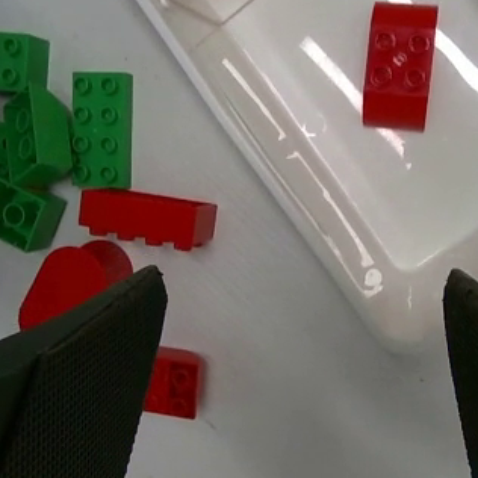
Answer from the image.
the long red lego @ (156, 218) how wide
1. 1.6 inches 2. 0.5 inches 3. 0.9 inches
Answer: 3. 0.9 inches
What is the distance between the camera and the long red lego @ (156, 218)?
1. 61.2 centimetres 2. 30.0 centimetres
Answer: 2. 30.0 centimetres
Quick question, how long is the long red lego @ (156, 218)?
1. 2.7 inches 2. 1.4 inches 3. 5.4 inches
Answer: 1. 2.7 inches
